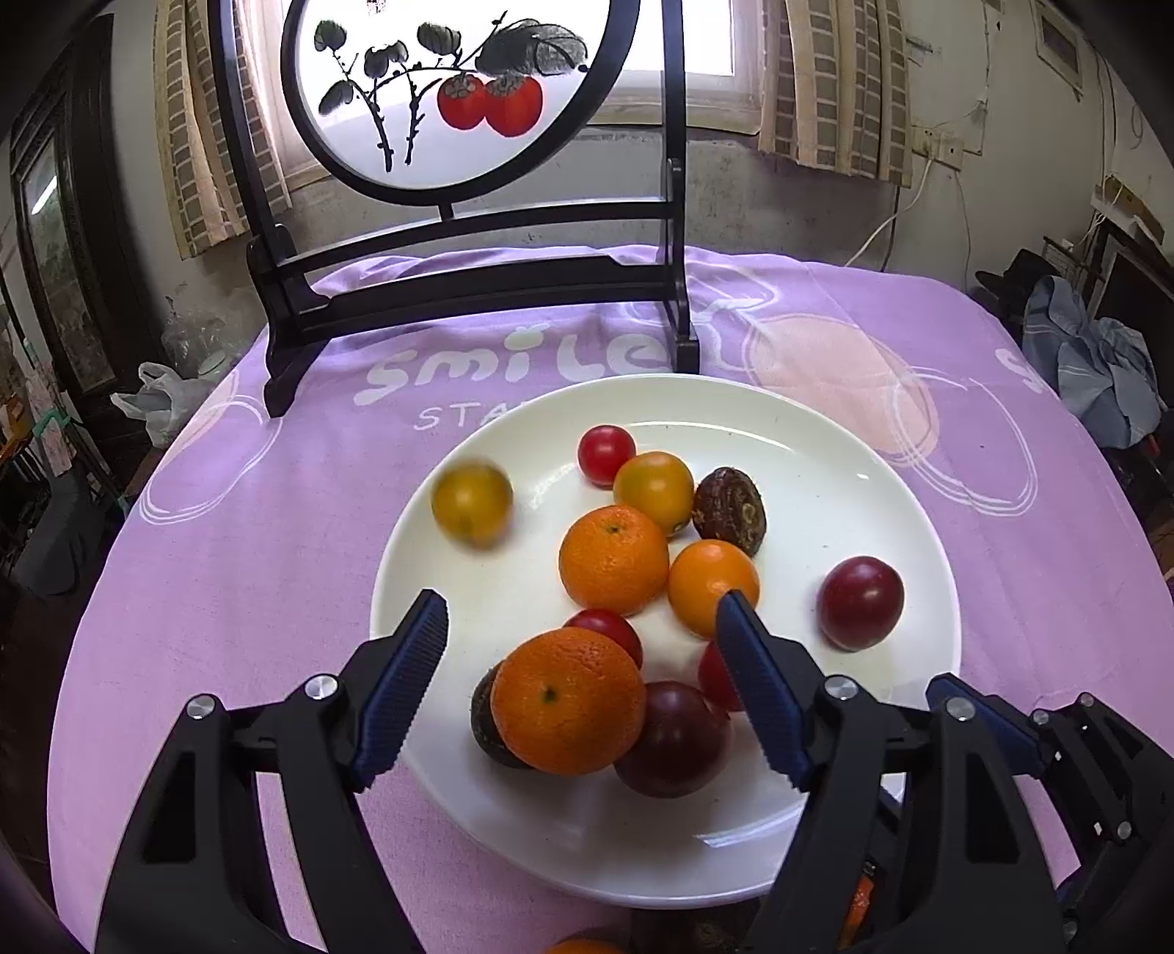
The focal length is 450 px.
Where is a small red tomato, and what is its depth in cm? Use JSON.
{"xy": [605, 448], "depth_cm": 22.2}
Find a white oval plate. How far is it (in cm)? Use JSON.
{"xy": [588, 836], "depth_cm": 12.1}
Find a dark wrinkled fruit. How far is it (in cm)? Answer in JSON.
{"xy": [727, 501], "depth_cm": 18.3}
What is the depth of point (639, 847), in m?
0.12
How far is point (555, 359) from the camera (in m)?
0.32
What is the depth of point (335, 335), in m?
0.35
